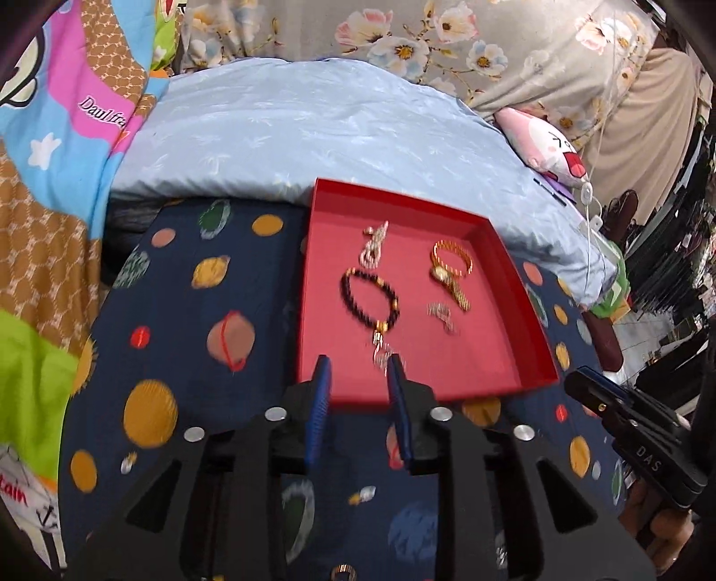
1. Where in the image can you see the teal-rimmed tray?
Teal-rimmed tray not found
2. More than 10 centimeters between the camera and the spot at pixel (500,373)?
Yes
3. Give a pixel on the light blue duvet, and its distance along the optical axis in centimetres.
(313,133), 39 centimeters
4. For this image, is the camera closer to the spot at pixel (245,347) or not, when compared with the red tray at (483,353)?
Yes
5. Does the camera see the spot at pixel (165,237) at a greater distance than the spot at pixel (224,115)?
No
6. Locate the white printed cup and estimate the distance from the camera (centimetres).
No white printed cup in view
7. How far back from the lens is the navy planet-print cloth at (188,312)? Round it.
21 centimeters
